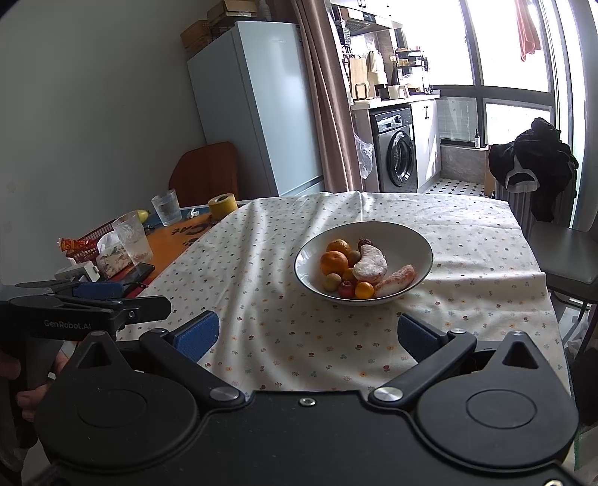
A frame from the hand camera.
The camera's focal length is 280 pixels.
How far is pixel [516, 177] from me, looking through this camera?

0.97 m.

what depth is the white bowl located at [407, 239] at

0.44 m.

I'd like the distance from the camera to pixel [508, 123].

2.03 m.

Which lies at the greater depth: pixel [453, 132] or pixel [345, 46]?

Pixel [453, 132].

